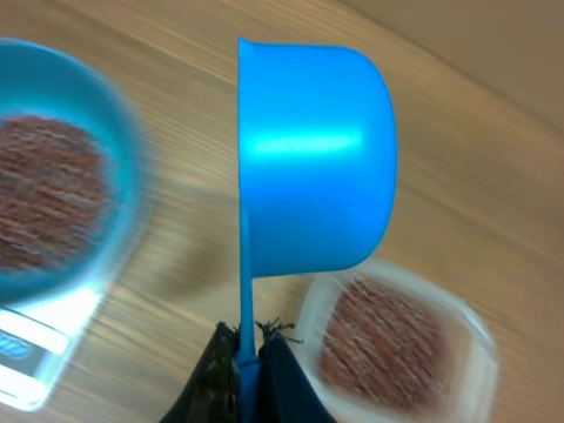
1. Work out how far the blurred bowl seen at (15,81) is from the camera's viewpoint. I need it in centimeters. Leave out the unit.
25.2
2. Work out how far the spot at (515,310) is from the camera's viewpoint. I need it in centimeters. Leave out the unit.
42.6
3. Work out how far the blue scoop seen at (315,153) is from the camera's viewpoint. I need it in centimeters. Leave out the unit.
9.8
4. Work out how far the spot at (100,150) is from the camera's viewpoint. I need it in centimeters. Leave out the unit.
28.3
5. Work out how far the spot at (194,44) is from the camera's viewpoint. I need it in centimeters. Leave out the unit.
37.4
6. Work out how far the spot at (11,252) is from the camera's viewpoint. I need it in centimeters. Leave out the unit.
25.4
